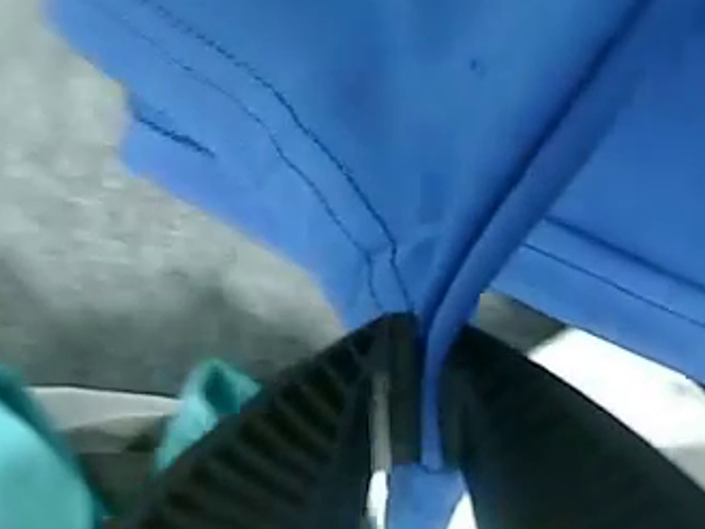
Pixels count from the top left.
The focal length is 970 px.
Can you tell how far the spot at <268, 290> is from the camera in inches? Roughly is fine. Approx. 9 inches
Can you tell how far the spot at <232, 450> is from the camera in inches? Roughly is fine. Approx. 4 inches
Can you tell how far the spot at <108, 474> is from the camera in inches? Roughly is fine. Approx. 9 inches
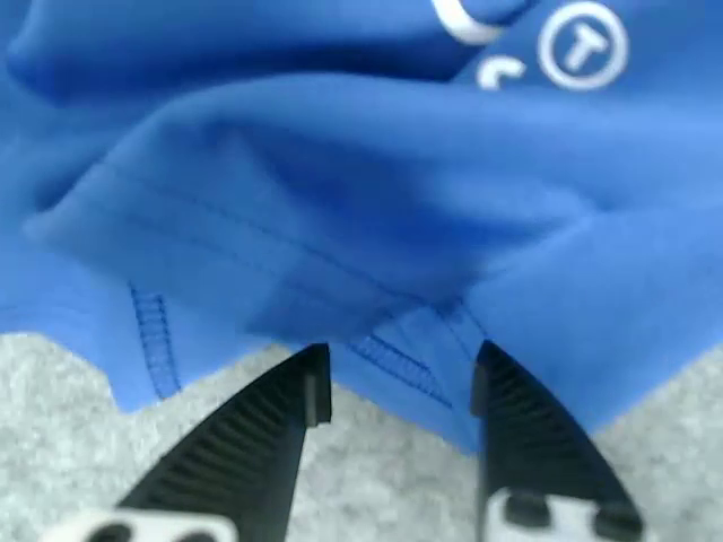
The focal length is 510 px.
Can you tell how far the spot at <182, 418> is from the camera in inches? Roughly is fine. Approx. 6 inches
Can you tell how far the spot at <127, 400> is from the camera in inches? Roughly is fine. Approx. 5 inches
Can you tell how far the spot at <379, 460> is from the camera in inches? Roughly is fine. Approx. 6 inches
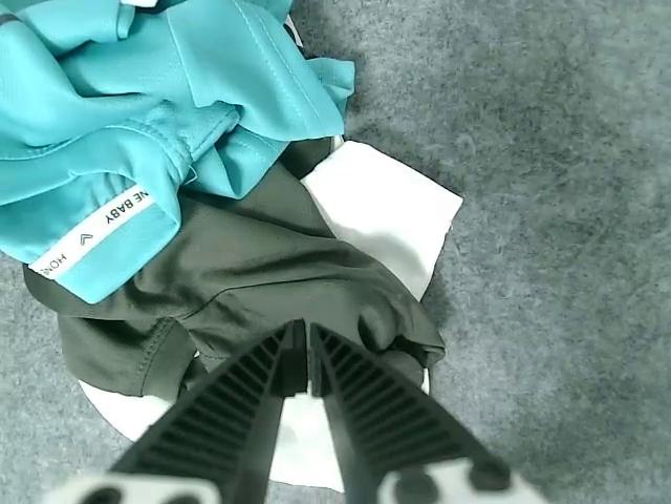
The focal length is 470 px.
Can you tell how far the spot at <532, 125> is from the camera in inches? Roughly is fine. Approx. 10 inches
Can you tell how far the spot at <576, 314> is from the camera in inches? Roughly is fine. Approx. 10 inches
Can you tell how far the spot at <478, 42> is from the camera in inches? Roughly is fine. Approx. 10 inches
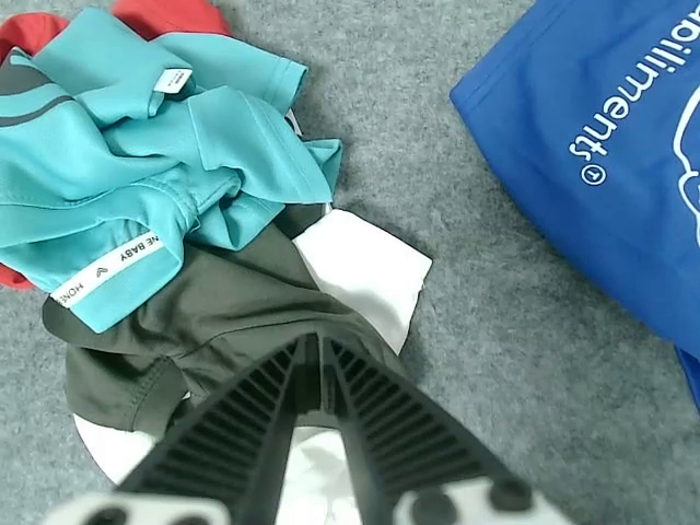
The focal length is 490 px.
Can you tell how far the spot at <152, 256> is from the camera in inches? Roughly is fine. Approx. 9 inches
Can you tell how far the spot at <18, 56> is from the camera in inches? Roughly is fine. Approx. 9 inches
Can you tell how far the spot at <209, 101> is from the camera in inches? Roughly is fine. Approx. 9 inches
